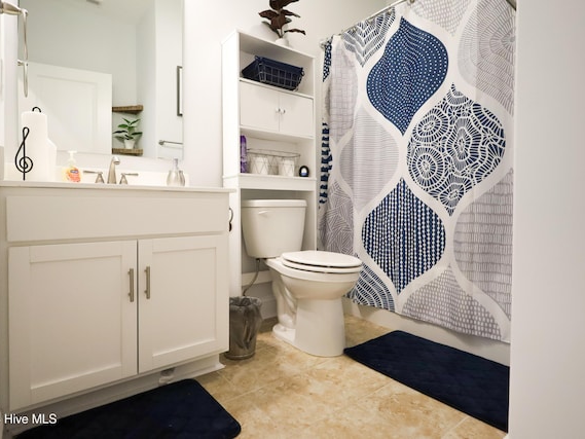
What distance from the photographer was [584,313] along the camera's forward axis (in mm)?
659

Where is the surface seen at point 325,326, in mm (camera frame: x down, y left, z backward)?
(528, -163, -1685)

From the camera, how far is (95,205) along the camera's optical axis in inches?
44.6

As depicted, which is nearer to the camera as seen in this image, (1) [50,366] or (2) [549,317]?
(2) [549,317]

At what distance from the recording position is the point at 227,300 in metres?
1.44

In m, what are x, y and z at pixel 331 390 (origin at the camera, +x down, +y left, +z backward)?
(0.69, -0.16, -1.38)

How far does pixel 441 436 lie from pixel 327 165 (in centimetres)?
167

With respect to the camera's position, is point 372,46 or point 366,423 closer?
point 366,423

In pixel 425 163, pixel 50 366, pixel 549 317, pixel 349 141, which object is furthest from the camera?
pixel 349 141

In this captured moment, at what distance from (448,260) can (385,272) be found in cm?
40

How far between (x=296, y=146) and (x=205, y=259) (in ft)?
4.02

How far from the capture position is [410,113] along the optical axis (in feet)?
6.12

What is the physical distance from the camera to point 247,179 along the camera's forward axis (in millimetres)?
1932

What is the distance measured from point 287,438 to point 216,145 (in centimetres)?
155

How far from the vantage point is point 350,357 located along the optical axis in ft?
5.47

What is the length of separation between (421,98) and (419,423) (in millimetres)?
1510

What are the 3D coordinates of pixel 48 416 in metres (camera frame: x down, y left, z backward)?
(0.66, 0.82, -1.14)

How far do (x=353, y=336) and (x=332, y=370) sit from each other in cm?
44

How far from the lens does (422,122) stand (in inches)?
71.4

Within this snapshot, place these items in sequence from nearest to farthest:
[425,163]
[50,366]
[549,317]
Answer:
1. [549,317]
2. [50,366]
3. [425,163]

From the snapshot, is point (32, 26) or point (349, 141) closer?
point (32, 26)

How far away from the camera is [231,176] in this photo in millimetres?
1953

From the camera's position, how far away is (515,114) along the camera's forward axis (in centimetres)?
78
